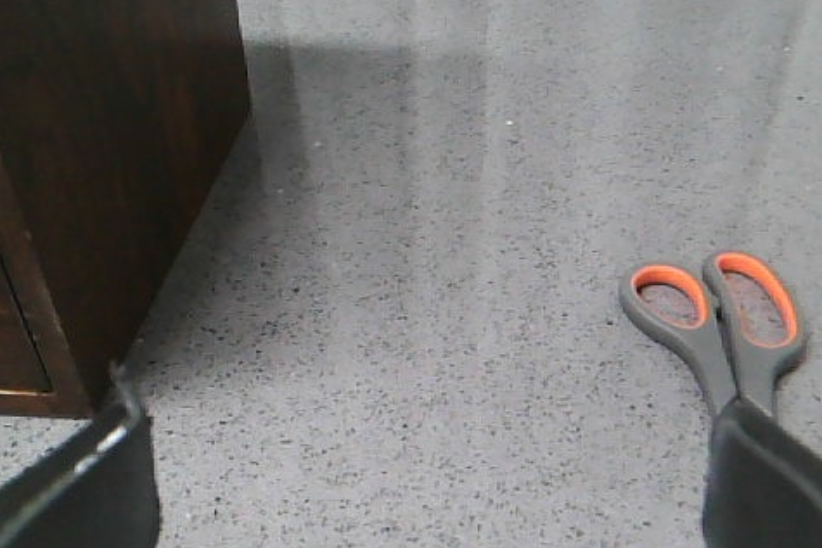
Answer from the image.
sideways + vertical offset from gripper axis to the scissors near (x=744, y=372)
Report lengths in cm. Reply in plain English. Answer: The gripper should go 13 cm to the right and 11 cm down.
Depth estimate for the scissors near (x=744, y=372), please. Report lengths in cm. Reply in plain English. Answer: 35 cm from the camera.
